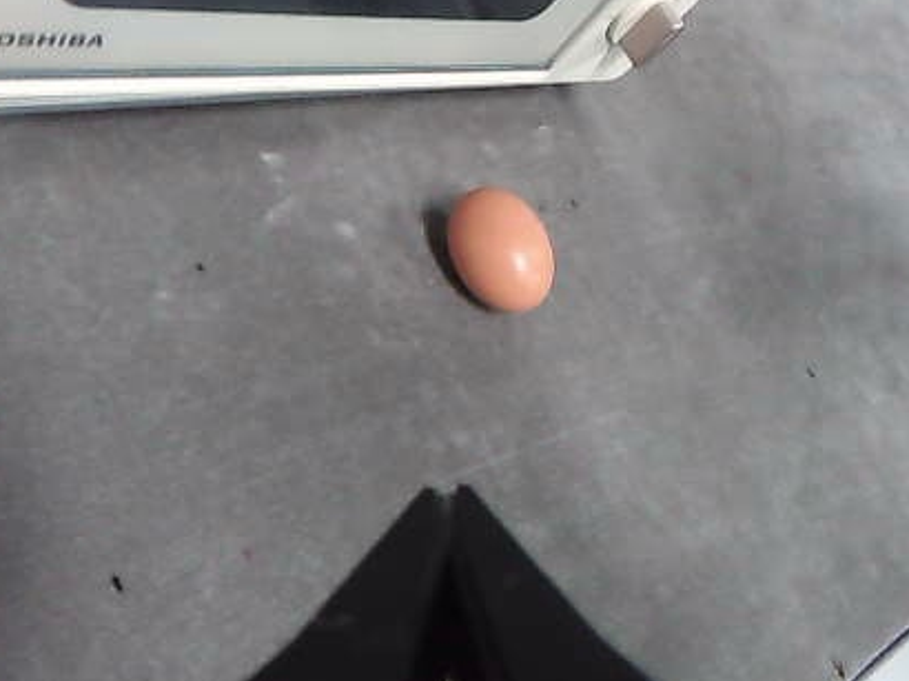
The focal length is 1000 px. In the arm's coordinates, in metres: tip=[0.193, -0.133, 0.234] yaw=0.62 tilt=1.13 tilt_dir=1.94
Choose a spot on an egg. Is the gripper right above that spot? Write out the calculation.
Egg: at (499, 249)
Spot straight below the gripper: below the picture
Offset right in the picture ≈ 0.119 m
Offset up in the picture ≈ 0.236 m
Picture right, in the arm's axes = (cos(yaw), sin(yaw)) = (cos(0.62), sin(0.62)) = (0.814, 0.581)
Picture up, in the arm's axes = (-sin(yaw), cos(yaw)) = (-0.581, 0.814)
Move = offset right × picture right + offset up × picture up = 0.119 × (0.814, 0.581) + 0.236 × (-0.581, 0.814) = (-0.040, 0.261) m
Goal = tip + move = (0.193, -0.133) + (-0.040, 0.261) = (0.153, 0.128) m
Length of the move = √((-0.040)² + 0.261²) = 0.264 m
Lined up (within 0.02 m)? 0.264 ≥ 0.02, so no
